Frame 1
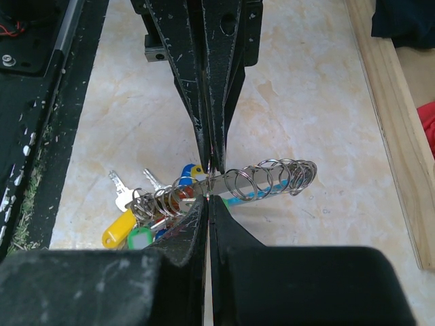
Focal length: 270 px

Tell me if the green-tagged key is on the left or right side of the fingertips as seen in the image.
Left
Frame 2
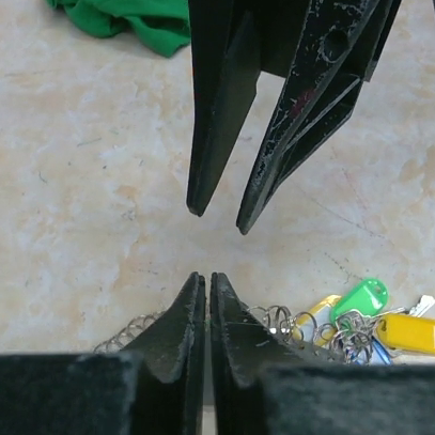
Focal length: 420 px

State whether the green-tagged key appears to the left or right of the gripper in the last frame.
Right
